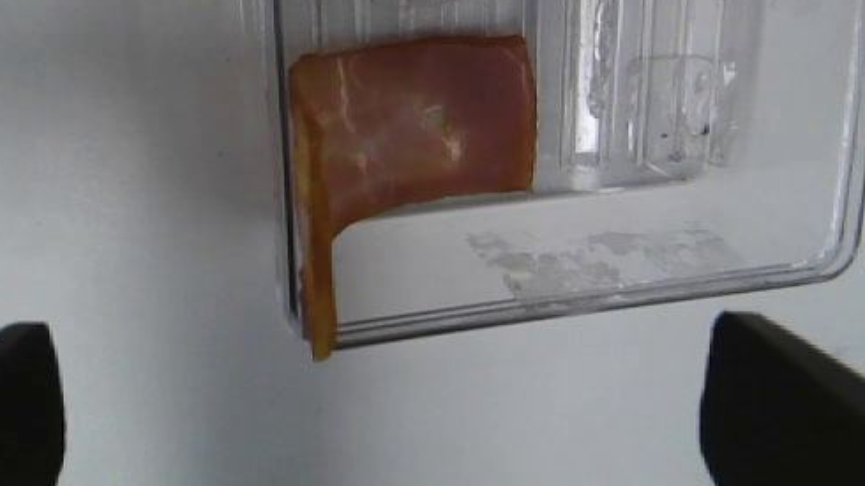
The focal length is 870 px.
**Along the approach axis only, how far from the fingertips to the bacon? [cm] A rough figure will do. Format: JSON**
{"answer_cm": 10}

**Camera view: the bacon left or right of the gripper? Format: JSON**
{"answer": "right"}

